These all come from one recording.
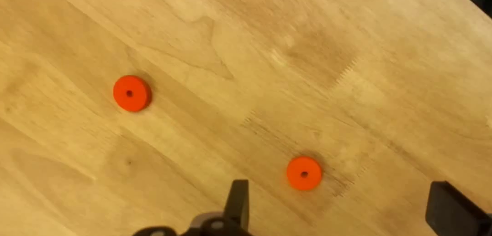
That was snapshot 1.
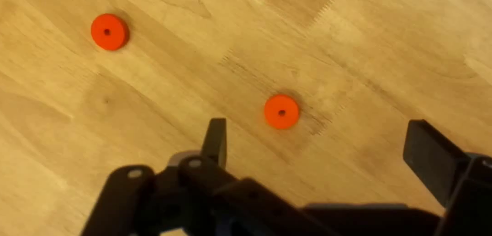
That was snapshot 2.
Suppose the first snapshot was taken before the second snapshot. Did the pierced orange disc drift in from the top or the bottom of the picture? the bottom
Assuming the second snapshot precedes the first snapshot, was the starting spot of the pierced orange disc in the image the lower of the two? no
